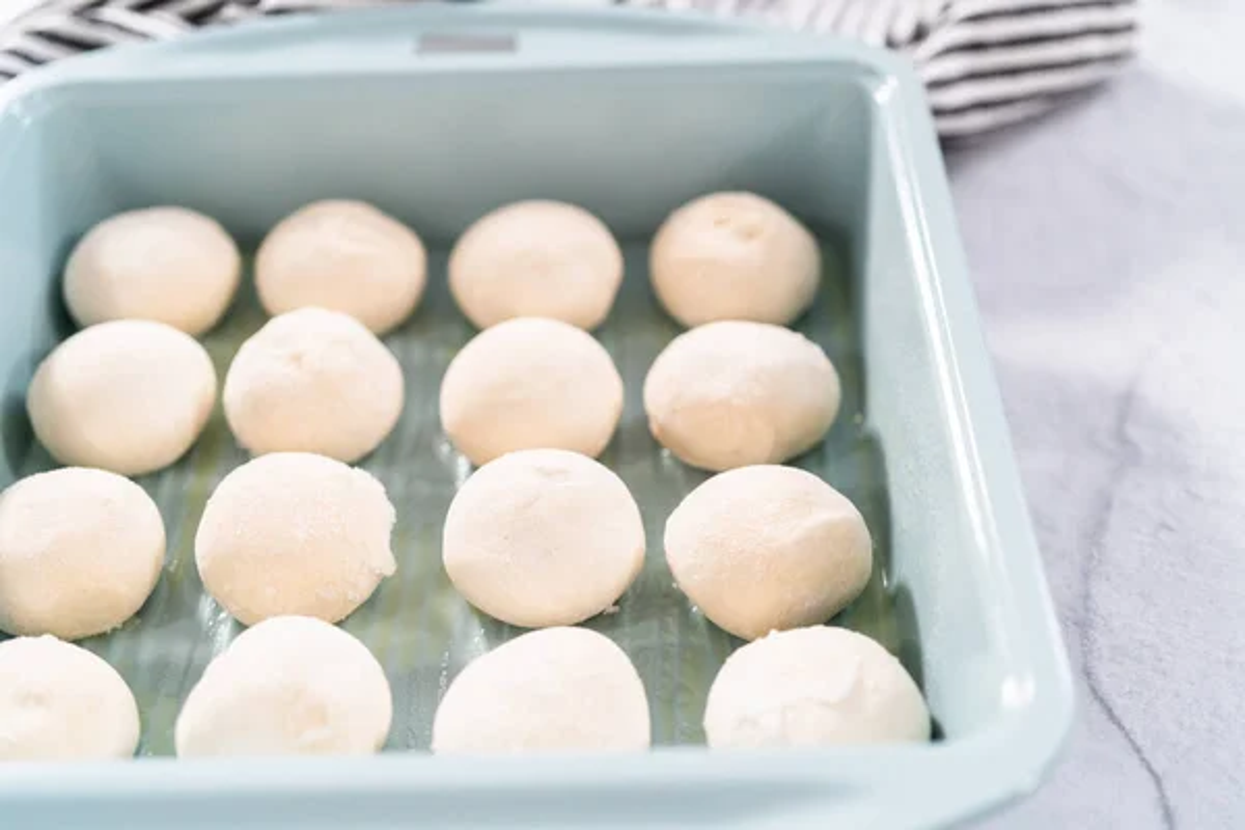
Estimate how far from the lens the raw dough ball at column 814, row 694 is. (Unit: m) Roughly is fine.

It's 0.46 metres away.

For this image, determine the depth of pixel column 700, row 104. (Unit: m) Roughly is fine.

0.58 metres, roughly.

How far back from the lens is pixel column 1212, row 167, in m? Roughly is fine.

That's 0.63 metres.

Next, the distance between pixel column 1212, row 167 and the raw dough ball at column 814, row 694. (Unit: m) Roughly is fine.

Straight line: 0.25 metres.

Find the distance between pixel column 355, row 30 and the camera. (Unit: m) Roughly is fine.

0.59 metres, roughly.

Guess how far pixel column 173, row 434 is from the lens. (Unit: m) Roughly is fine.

That's 0.55 metres.

